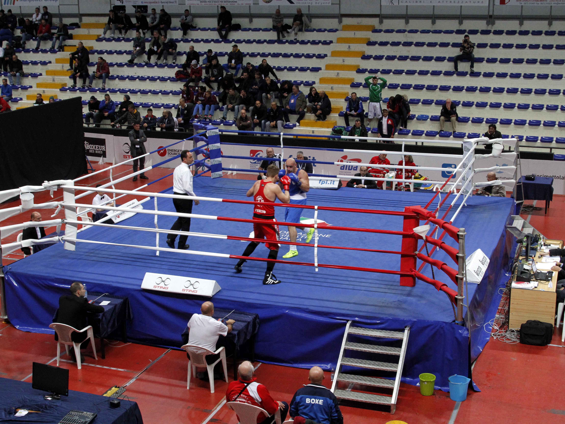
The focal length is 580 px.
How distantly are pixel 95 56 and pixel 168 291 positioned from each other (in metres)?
16.3

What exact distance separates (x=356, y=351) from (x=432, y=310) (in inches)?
35.4

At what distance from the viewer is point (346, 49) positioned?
18.0 metres

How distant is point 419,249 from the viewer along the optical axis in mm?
7248

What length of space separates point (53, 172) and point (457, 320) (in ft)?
37.7

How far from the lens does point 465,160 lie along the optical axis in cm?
929

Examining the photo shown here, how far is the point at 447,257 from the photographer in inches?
294

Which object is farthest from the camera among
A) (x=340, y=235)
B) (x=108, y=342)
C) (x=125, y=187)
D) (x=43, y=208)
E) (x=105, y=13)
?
(x=105, y=13)

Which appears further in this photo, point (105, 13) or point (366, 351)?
point (105, 13)

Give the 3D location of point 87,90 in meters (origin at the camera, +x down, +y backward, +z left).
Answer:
(-4.09, -19.51, 6.54)

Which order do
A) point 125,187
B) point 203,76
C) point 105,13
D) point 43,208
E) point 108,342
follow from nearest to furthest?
point 108,342, point 43,208, point 125,187, point 203,76, point 105,13

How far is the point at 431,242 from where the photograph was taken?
19.3ft

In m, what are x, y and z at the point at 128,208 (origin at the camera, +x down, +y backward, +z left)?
(-0.05, -7.72, 2.05)

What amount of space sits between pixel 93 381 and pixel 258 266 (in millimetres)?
2350

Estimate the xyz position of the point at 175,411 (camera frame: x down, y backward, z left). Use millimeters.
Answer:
(1951, -5691, 1050)

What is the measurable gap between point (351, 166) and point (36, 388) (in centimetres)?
945

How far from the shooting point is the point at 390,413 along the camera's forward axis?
5.59 metres

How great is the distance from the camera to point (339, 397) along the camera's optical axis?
5.66 metres

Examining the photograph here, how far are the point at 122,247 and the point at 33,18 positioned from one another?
58.0ft

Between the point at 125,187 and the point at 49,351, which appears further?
the point at 125,187

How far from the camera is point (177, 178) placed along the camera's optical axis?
7853 millimetres

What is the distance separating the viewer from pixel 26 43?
21.9m

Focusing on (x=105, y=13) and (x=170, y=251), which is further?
(x=105, y=13)
